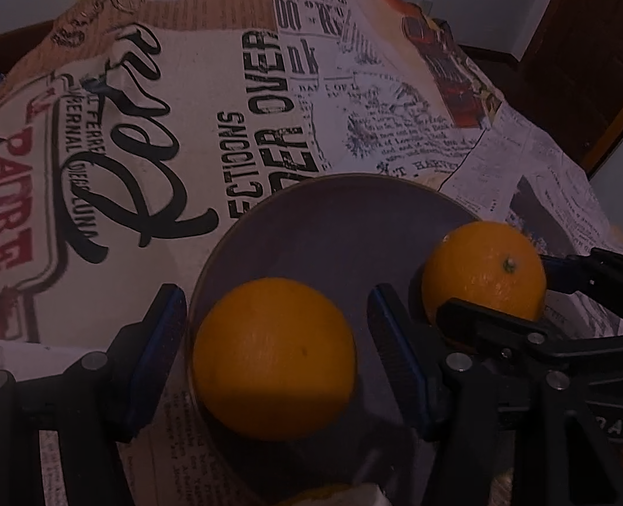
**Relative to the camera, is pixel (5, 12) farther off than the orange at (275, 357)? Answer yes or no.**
Yes

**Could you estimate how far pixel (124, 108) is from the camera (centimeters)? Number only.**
25.3

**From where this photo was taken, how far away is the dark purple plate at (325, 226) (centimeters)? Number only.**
19.5

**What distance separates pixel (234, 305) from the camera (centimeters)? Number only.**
12.3

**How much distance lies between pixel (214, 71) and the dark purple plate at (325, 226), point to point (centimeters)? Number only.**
21.5

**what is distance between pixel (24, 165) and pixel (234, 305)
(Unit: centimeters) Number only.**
18.7

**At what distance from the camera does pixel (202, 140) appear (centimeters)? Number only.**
26.0

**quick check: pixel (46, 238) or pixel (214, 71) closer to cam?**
pixel (46, 238)

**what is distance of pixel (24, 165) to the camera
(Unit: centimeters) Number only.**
17.8

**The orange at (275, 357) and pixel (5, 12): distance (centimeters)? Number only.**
149.7

